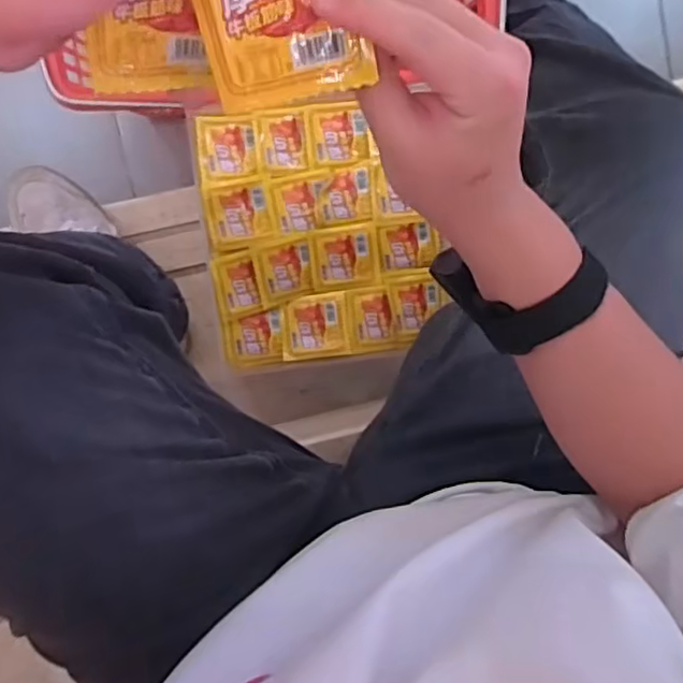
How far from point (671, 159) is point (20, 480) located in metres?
0.506

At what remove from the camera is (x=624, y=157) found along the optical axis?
541 millimetres

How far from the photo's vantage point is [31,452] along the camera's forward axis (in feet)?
0.976

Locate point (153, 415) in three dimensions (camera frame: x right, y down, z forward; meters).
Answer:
(-0.101, 0.040, 0.356)

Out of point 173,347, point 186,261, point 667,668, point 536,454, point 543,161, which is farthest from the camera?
point 186,261

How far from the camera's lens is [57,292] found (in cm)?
33.7

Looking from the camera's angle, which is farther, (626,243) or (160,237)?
(160,237)

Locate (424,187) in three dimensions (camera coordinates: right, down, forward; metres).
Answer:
(0.039, -0.072, 0.308)

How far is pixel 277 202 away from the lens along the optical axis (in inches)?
26.18

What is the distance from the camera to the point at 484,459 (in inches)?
19.62

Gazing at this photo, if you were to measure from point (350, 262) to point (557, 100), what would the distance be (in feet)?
0.855

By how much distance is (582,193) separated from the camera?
54.9cm

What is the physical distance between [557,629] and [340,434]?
1.253 ft

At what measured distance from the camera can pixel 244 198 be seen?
664 millimetres

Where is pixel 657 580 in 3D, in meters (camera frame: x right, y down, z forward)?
(0.159, 0.120, 0.332)

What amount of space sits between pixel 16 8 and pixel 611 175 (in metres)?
0.457

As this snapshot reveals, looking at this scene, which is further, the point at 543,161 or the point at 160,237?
the point at 160,237

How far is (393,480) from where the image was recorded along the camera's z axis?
0.503 metres

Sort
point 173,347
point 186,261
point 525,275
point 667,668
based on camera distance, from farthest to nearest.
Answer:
point 186,261 > point 173,347 > point 525,275 > point 667,668

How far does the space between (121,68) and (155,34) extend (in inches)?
0.80

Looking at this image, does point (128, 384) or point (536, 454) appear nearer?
point (128, 384)

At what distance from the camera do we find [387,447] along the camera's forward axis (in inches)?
20.14

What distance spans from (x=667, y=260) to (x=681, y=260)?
1.2 centimetres
